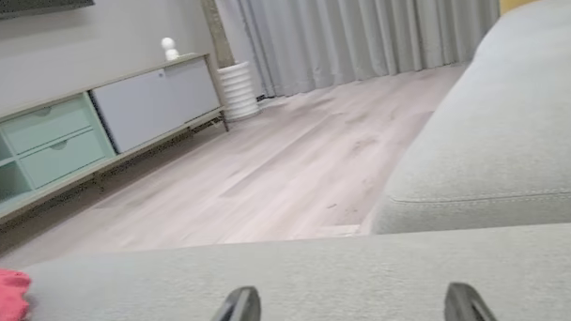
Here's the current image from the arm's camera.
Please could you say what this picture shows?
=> It shows a tilted view of a living room with grey upholstered seating, a low cabinet, a pale wood-look floor and long grey curtains.
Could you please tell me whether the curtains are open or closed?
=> The curtains are drawn closed across the part of the room that is visible.
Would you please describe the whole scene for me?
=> This is a living room with a light wood-look floor, seen from just above a grey upholstered surface, with more grey seating on the right. A low cabinet with pale green and light grey fronts stands along the wall on the left, with a ribbed white pot near its far end. Grey curtains hang at the back, two gripper tips show at the bottom edge, and part of something red is at the lower left.
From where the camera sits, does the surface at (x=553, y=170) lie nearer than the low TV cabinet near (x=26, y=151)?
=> yes
